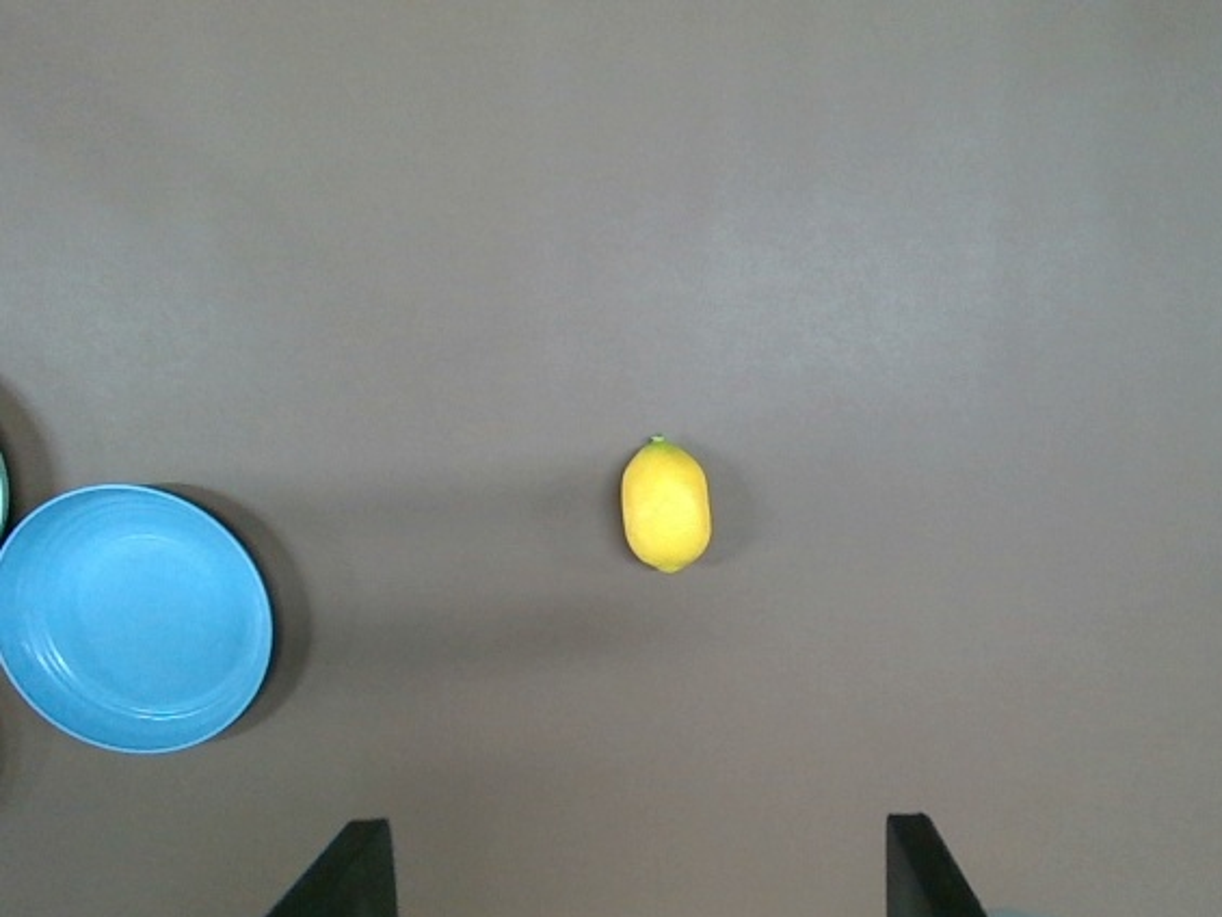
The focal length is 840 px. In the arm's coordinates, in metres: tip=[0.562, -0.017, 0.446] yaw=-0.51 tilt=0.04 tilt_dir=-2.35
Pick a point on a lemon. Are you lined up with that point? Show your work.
Lemon: at (665, 502)
Where the gripper would land: (681, 522)
Error right in the image ≈ -0.010 m
Error up in the image ≈ 0.012 m
Image right, in the arm's axes = (cos(yaw), sin(yaw)) = (cos(-0.51), sin(-0.51)) = (0.873, -0.488)
Image up, in the arm's axes = (-sin(yaw), cos(yaw)) = (0.488, 0.873)
Move = error right * image right + error up * image up = -0.010 * (0.873, -0.488) + 0.012 * (0.488, 0.873) = (-0.003, 0.015) m
Goal = tip + move = (0.562, -0.017) + (-0.003, 0.015) = (0.559, -0.002) m
Distance to move = sqrt((-0.003)^2 + 0.015^2) = 0.015 m
Lined up (within 0.02 m)? 0.015 < 0.02, so yes
